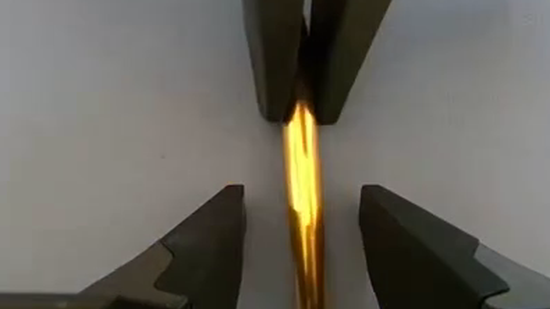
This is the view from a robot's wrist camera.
Taking depth into account, the point at [57, 173] and the point at [236, 177] are four centimetres apart.
The actual distance between the point at [311, 177] and the point at [443, 29] is close to five centimetres.
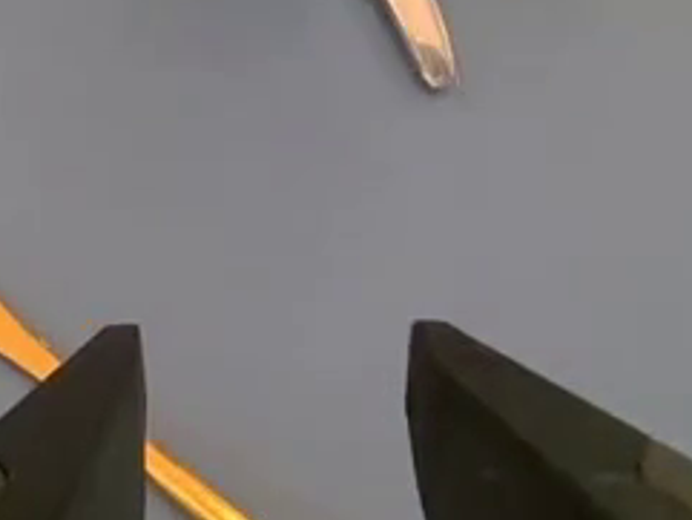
Taking depth into account, the point at [127, 61] and the point at [305, 463] are twelve centimetres apart.
The actual distance between the point at [87, 116] and the point at [305, 461] is close to eleven centimetres.
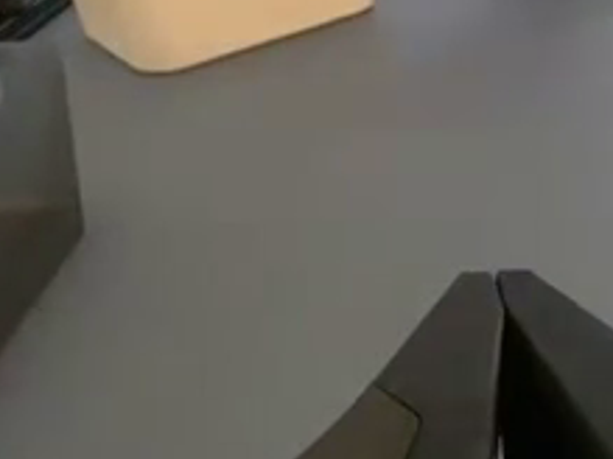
Taking depth into account, the point at [155, 267] and the point at [603, 4] are thirty-six centimetres apart.
The actual distance between the point at [474, 23] and the point at [312, 155] is close to nineteen centimetres.
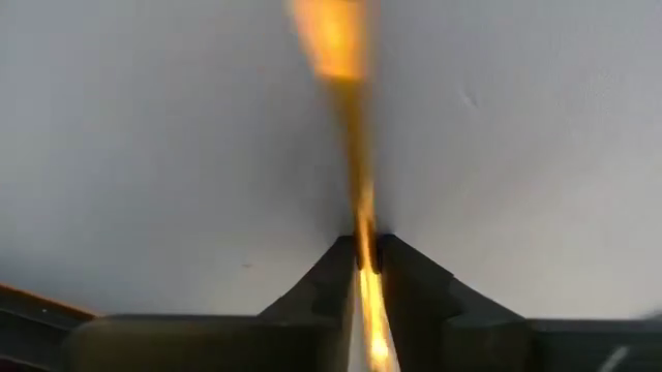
Taking depth into account, the point at [432, 39] and the point at [131, 148] are seven centimetres apart.
The actual distance between the point at [99, 138] and the point at [628, 78] is close to twelve centimetres.
